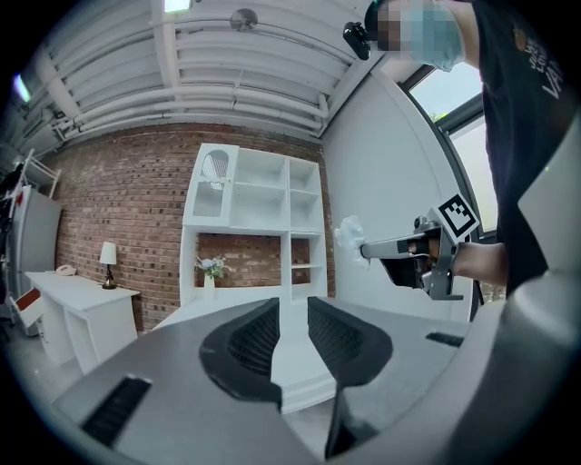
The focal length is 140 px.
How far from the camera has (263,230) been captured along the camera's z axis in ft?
3.08

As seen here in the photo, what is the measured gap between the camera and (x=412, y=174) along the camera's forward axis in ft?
2.26

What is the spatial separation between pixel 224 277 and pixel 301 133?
188.9 centimetres

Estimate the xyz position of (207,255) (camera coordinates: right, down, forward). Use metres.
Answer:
(-0.703, 0.201, 1.022)

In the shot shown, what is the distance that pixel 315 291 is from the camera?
3.613ft

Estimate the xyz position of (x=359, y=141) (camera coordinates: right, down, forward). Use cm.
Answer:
(64.7, -87.9, 111.7)

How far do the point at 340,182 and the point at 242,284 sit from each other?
1395 mm

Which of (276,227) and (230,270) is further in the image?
(230,270)

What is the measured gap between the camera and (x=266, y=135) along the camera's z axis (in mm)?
1445

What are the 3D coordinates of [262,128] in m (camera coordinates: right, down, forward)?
(-0.364, -1.267, 1.435)

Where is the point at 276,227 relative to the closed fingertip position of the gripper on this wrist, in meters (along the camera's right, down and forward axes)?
(-0.121, -0.081, 0.851)

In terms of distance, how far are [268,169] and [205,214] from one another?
735mm

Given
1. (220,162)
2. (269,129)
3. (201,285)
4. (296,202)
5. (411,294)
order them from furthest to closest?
1. (269,129)
2. (296,202)
3. (201,285)
4. (220,162)
5. (411,294)

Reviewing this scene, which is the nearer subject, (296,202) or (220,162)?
(220,162)

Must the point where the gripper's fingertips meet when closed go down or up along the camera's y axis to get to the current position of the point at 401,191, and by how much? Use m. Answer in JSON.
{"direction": "up", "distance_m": 0.331}

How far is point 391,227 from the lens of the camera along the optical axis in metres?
0.85

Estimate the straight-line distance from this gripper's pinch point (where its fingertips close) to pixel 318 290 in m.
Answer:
1.07

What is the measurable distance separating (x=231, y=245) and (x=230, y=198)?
43.6 centimetres

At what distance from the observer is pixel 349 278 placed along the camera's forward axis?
1.22 meters

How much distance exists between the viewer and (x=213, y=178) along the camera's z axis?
838 mm

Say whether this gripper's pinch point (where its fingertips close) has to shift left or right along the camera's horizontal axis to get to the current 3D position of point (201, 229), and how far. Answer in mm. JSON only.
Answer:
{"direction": "left", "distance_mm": 651}

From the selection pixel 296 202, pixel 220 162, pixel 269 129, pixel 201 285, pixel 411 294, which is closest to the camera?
pixel 411 294

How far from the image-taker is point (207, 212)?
796mm

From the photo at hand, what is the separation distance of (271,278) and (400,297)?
1.01 meters

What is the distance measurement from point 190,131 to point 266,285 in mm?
1857

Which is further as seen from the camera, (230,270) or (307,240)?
(307,240)

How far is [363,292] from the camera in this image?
103.9 centimetres
